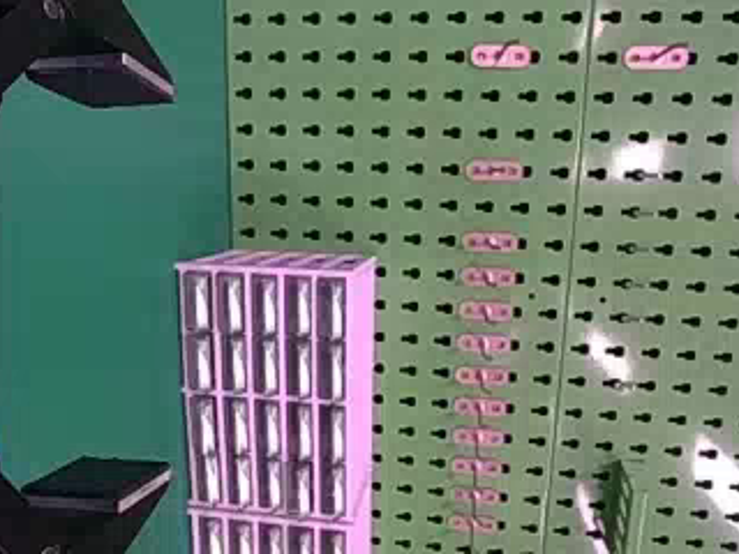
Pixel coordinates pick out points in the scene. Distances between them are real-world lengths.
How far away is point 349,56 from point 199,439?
0.555 m

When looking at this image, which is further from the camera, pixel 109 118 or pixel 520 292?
pixel 520 292

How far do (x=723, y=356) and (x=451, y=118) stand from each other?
1.685 feet

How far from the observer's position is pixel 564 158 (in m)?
0.653

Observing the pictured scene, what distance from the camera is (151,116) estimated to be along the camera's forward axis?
1.840 feet

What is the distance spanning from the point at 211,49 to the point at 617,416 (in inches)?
30.00

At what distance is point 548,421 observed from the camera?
2.356 ft

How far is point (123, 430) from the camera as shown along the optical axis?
54.5cm

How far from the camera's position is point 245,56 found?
2.397 feet

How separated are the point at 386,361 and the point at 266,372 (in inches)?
7.95

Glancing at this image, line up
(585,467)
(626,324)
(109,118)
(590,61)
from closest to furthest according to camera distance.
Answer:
(109,118), (590,61), (626,324), (585,467)

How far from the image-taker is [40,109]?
0.425 meters

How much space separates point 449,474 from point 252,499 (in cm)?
29.5

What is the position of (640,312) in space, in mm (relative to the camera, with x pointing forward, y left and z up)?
(667, -380, -50)

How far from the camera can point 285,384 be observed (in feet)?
2.018

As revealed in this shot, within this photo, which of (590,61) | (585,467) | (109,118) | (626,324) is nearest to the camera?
(109,118)

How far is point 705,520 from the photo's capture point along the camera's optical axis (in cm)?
70.0

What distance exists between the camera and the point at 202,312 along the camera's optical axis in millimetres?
613

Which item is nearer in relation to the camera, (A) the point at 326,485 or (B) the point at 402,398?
(A) the point at 326,485

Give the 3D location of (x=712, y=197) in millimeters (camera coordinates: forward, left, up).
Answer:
(626, -456, 106)

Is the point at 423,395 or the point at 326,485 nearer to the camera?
the point at 326,485

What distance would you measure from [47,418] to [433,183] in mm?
508

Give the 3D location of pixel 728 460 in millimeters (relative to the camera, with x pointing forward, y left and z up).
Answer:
(679, -522, -267)
